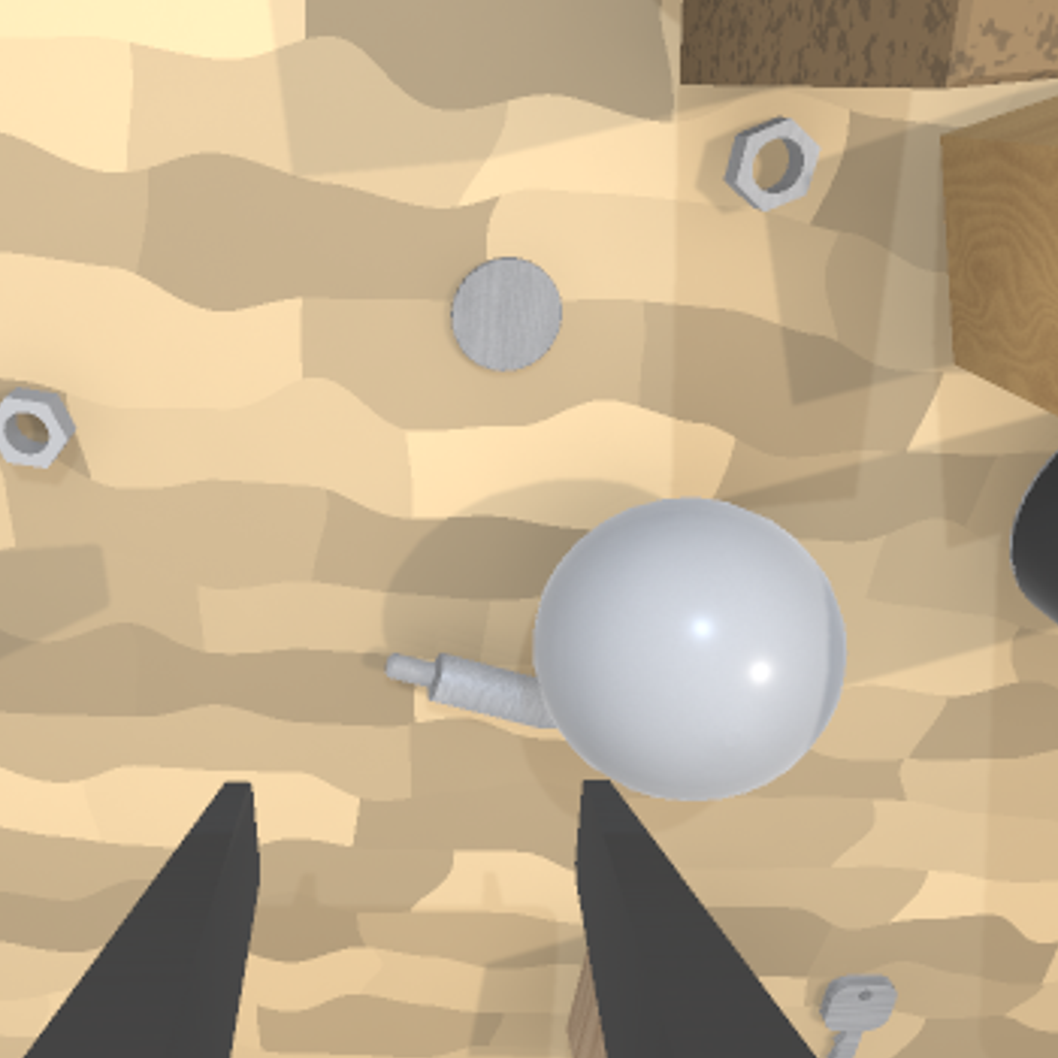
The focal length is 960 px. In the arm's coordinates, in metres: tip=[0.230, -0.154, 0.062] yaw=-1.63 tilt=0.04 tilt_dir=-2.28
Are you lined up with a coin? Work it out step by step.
Coin: at (506, 312)
Where the gripper would land: (398, 476)
Gap right in the image ≈ 0.021 m
Gap up in the image ≈ 0.033 m
Image right, in the arm's axes = (cos(yaw), sin(yaw)) = (cos(-1.63), sin(-1.63)) = (-0.059, -0.998)
Image up, in the arm's axes = (-sin(yaw), cos(yaw)) = (0.998, -0.059)
Move = gap right × image right + gap up × image up = 0.021 × (-0.059, -0.998) + 0.033 × (0.998, -0.059) = (0.032, -0.023) m
New position = tip + move = (0.230, -0.154) + (0.032, -0.023) = (0.262, -0.177) m
Distance to move = √(0.032² + (-0.023)²) = 0.039 m
Lined up (within 0.02 m)? 0.039 ≥ 0.02, so no
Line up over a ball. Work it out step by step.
Ball: at (690, 648)
Where the gripper would land: (398, 476)
Gap right in the image ≈ 0.046 m
Gap up in the image ≈ -0.010 m
Image right, in the arm's axes = (cos(yaw), sin(yaw)) = (cos(-1.63), sin(-1.63)) = (-0.059, -0.998)
Image up, in the arm's axes = (-sin(yaw), cos(yaw)) = (0.998, -0.059)
Move = gap right × image right + gap up × image up = 0.046 × (-0.059, -0.998) + (-0.010) × (0.998, -0.059) = (-0.013, -0.045) m
New position = tip + move = (0.230, -0.154) + (-0.013, -0.045) = (0.217, -0.199) m
Distance to move = √((-0.013)² + (-0.045)²) = 0.047 m
Lined up before moving (within 0.02 m)? 0.047 ≥ 0.02, so no
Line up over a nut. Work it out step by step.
Nut: at (19, 442)
Where the gripper would land: (398, 476)
Gap right in the image ≈ -0.072 m
Gap up in the image ≈ 0.010 m
Image right, in the arm's axes = (cos(yaw), sin(yaw)) = (cos(-1.63), sin(-1.63)) = (-0.059, -0.998)
Image up, in the arm's axes = (-sin(yaw), cos(yaw)) = (0.998, -0.059)
Move = gap right × image right + gap up × image up = -0.072 × (-0.059, -0.998) + 0.010 × (0.998, -0.059) = (0.014, 0.071) m
New position = tip + move = (0.230, -0.154) + (0.014, 0.071) = (0.244, -0.083) m
Distance to move = √(0.014² + 0.071²) = 0.072 m
Lined up before moving (within 0.02 m)? 0.072 ≥ 0.02, so no
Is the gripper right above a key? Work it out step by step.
Key: at (853, 1014)
Where the gripper would land: (398, 476)
Gap right in the image ≈ 0.127 m
Gap up in the image ≈ -0.164 m
Image right, in the arm's axes = (cos(yaw), sin(yaw)) = (cos(-1.63), sin(-1.63)) = (-0.059, -0.998)
Image up, in the arm's axes = (-sin(yaw), cos(yaw)) = (0.998, -0.059)
Move = gap right × image right + gap up × image up = 0.127 × (-0.059, -0.998) + (-0.164) × (0.998, -0.059) = (-0.171, -0.117) m
New position = tip + move = (0.230, -0.154) + (-0.171, -0.117) = (0.059, -0.271) m
Distance to move = √((-0.171)² + (-0.117)²) = 0.207 m
Lined up (within 0.02 m)? 0.207 ≥ 0.02, so no
